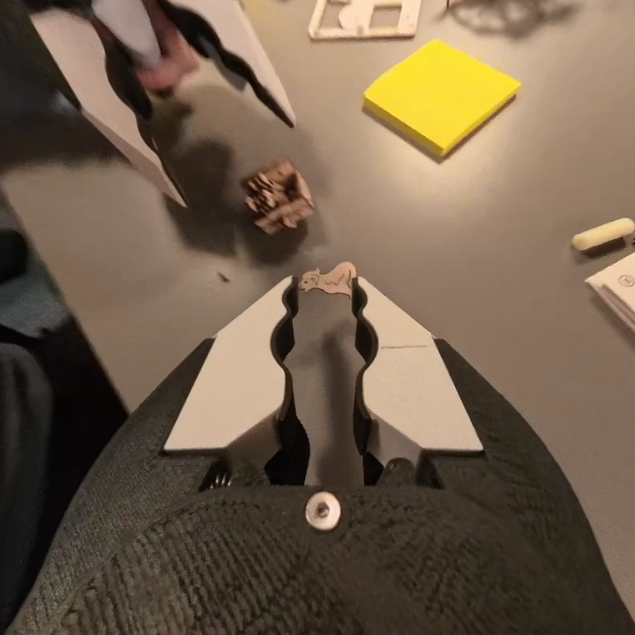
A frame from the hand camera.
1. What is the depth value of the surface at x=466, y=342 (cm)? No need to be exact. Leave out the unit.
16
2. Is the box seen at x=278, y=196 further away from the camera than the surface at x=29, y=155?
No.
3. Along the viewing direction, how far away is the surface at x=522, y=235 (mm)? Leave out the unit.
171
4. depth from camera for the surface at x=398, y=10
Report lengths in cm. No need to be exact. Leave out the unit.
24
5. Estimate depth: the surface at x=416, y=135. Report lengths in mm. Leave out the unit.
198
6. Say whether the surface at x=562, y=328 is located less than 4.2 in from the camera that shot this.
No.
